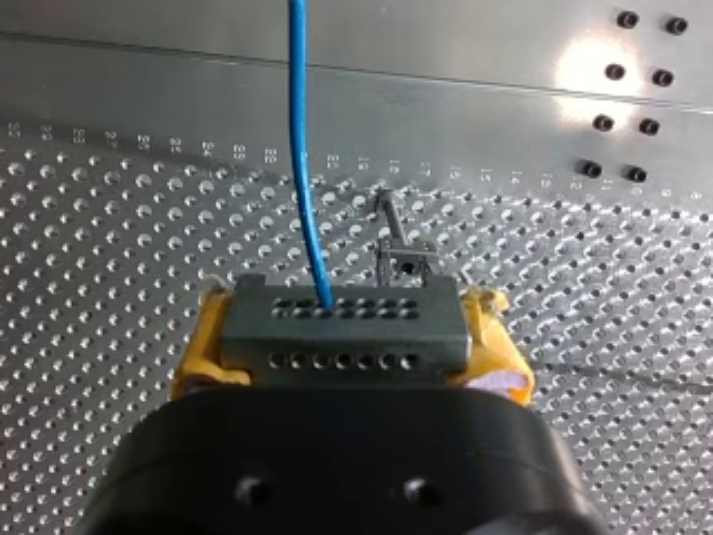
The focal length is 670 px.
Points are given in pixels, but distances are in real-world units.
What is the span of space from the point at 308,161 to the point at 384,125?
5.8 cm

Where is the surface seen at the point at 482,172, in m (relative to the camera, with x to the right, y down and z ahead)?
(0.085, -0.064, 0.456)

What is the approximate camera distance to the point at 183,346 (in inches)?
19.67

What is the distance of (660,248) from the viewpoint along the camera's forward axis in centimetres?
47.5

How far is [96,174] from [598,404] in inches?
15.92

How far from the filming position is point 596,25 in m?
0.425

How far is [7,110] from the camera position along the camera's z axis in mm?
438

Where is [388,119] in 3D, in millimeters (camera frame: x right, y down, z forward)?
(21, -97, 444)

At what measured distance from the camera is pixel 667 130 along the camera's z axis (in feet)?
1.467

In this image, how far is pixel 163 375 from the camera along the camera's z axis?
507 mm

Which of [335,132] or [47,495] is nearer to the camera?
[335,132]

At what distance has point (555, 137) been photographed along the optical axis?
1.471ft

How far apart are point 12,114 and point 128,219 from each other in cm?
9.7

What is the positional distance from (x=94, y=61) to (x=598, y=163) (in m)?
0.334

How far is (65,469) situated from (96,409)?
6.5 cm

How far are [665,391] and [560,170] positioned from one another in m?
0.197

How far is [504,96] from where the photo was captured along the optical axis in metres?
0.439

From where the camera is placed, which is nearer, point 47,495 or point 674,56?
point 674,56

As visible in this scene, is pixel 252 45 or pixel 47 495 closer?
pixel 252 45

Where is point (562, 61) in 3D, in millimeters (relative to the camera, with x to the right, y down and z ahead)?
(130, -130, 432)

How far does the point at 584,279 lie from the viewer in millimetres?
485
